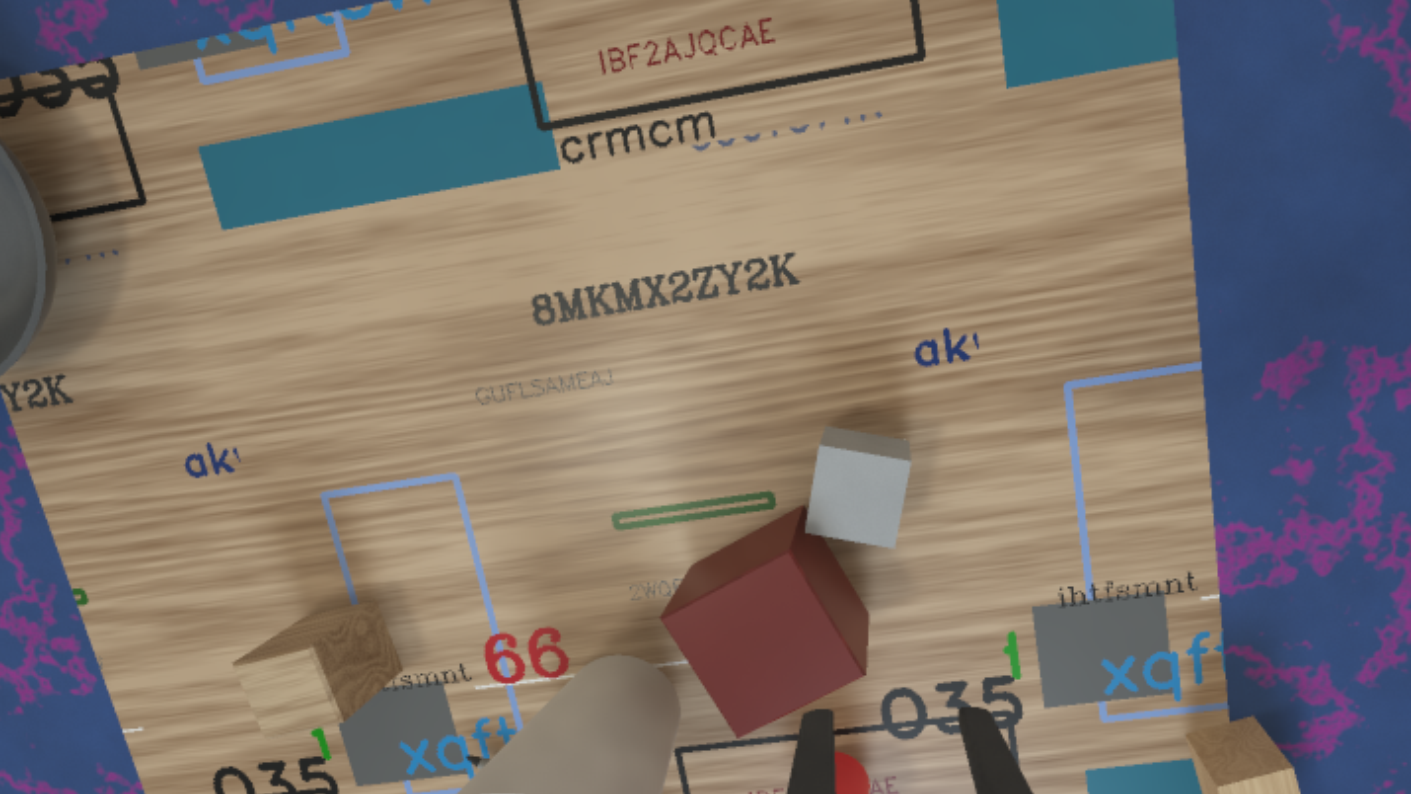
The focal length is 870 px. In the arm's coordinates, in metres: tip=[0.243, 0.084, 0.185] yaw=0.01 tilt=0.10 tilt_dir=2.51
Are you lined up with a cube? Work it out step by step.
Cube: pixel (859, 486)
Going straight down, the gripper lands at: (892, 527)
Offset right in the image ≈ -0.011 m
Offset up in the image ≈ 0.014 m
Image right, in the arm's axes = (cos(yaw), sin(yaw)) = (cos(0.01), sin(0.01)) = (1.000, 0.010)
Image up, in the arm's axes = (-sin(yaw), cos(yaw)) = (-0.010, 1.000)
Move = offset right · image right + offset up · image up = -0.011 · (1.000, 0.010) + 0.014 · (-0.010, 1.000) = (-0.011, 0.014) m
New position = tip + move = (0.243, 0.084) + (-0.011, 0.014) = (0.232, 0.098) m
Length of the move = √((-0.011)² + 0.014²) = 0.018 m
Lined up (within 0.02 m)? 0.018 < 0.02, so yes
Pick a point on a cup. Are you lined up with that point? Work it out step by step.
Cup: pixel (569, 775)
Going straight down, the gripper lands at: (892, 527)
Offset right in the image ≈ -0.097 m
Offset up in the image ≈ -0.059 m
Image right, in the arm's axes = (cos(yaw), sin(yaw)) = (cos(0.01), sin(0.01)) = (1.000, 0.010)
Image up, in the arm's axes = (-sin(yaw), cos(yaw)) = (-0.010, 1.000)
Move = offset right · image right + offset up · image up = -0.097 · (1.000, 0.010) + (-0.059) · (-0.010, 1.000) = (-0.096, -0.060) m
New position = tip + move = (0.243, 0.084) + (-0.096, -0.060) = (0.147, 0.024) m
Length of the move = √((-0.096)² + (-0.060)²) = 0.113 m
Lined up (within 0.02 m)? 0.113 ≥ 0.02, so no
